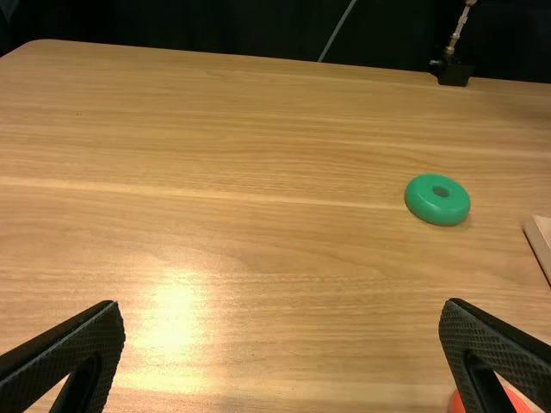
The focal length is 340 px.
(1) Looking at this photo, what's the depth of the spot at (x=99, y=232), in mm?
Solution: 266 mm.
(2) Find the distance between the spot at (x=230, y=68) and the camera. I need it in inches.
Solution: 20.6 in.
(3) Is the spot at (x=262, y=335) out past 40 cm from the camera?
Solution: Nope.
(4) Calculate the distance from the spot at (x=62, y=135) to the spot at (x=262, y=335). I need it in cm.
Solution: 30.8 cm.
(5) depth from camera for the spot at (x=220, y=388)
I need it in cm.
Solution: 19.1 cm.
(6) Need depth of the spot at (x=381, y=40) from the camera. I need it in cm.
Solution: 66.6 cm.
